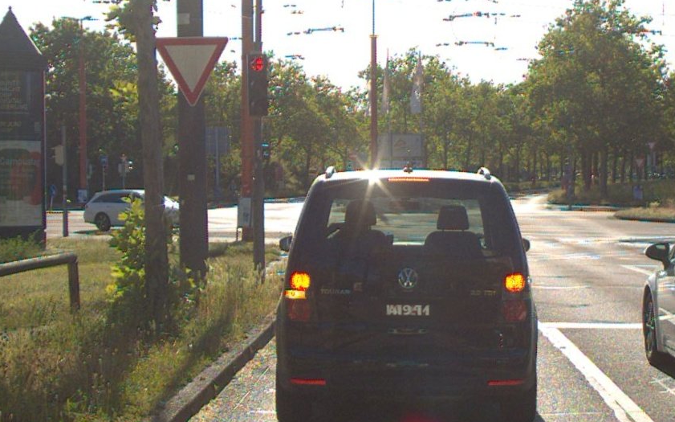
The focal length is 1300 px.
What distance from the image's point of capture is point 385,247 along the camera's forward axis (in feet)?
31.9

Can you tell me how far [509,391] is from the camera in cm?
797

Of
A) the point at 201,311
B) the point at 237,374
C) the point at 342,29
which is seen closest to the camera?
the point at 237,374

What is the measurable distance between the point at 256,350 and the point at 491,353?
420 cm

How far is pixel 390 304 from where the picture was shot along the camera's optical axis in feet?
26.4

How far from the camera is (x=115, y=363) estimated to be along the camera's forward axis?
9.78 metres

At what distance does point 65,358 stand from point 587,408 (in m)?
3.75

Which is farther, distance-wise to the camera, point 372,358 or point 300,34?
point 300,34

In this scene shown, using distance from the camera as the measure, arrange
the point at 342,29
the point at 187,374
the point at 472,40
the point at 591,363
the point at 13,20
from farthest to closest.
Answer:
the point at 472,40
the point at 342,29
the point at 13,20
the point at 591,363
the point at 187,374

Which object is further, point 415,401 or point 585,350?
point 585,350

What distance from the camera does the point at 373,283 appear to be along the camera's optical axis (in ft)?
26.1

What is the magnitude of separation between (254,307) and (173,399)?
5156mm

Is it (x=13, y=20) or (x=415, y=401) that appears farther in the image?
(x=13, y=20)

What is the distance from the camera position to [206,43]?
47.8 ft

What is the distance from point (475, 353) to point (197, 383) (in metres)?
2.51

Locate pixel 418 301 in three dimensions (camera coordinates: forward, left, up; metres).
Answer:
(7.99, -0.50, -0.53)

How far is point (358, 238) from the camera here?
975 centimetres

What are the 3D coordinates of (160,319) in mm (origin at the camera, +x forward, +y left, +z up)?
(12091, 1625, -952)

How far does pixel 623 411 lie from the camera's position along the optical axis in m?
8.89

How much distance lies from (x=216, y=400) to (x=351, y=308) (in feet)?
5.87

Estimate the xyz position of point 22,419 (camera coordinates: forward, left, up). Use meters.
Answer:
(7.46, 1.77, -1.12)

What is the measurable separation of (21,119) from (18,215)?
6.92ft

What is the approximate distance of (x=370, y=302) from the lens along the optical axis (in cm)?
768
